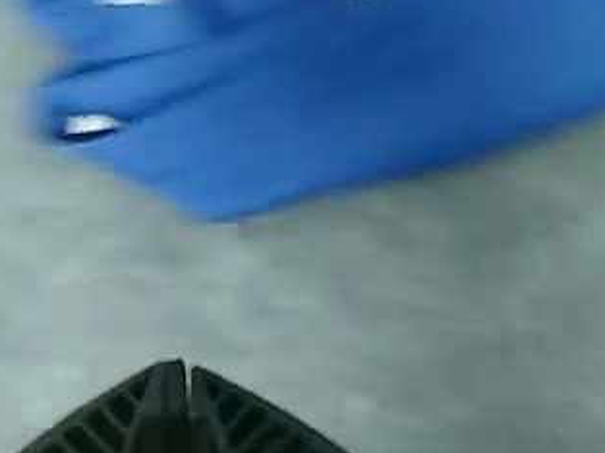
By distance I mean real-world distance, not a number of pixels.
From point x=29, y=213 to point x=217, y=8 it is 8.2 centimetres.
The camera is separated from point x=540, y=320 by 25.1 centimetres.
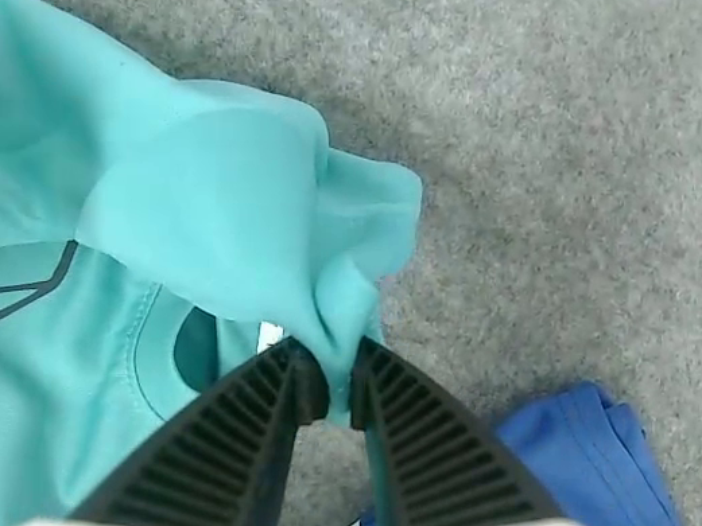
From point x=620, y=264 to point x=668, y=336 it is 4.9 centimetres.
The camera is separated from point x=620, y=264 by 29.2 centimetres.
